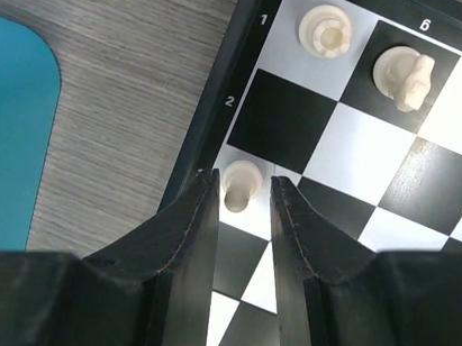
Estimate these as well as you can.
with the small cream plastic pawn @ x=402, y=70 as reference, is the board @ x=433, y=178 up or down in the image
1. down
2. up
1
To back the gripper away from the small cream plastic pawn @ x=402, y=70 along the image's horizontal axis, should it move left or right?
1. right
2. left
2
Relative to the board @ x=433, y=178, is the gripper on the right or the left in this photo?
1. left
2. right
1
